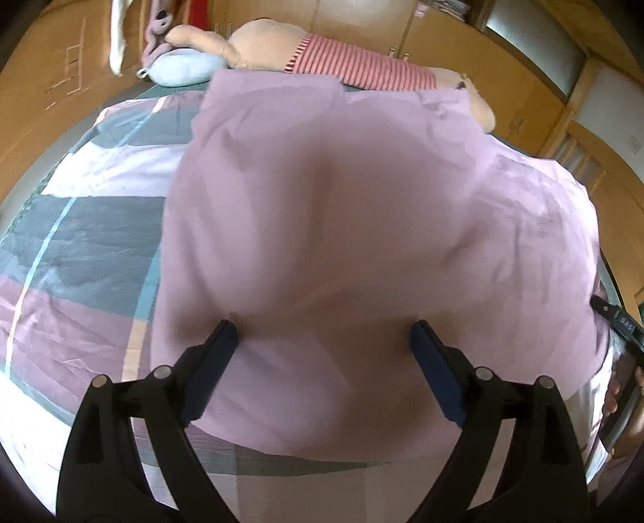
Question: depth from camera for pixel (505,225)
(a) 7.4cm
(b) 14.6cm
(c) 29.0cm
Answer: (b)

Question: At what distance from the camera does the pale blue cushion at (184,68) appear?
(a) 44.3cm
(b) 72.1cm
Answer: (a)

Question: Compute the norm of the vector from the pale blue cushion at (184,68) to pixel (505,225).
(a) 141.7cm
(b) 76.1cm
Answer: (b)

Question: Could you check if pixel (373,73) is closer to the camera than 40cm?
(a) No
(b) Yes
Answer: (a)

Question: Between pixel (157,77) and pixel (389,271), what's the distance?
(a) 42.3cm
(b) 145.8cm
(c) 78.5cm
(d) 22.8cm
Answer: (c)

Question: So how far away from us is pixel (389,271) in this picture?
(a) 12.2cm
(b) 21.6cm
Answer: (a)

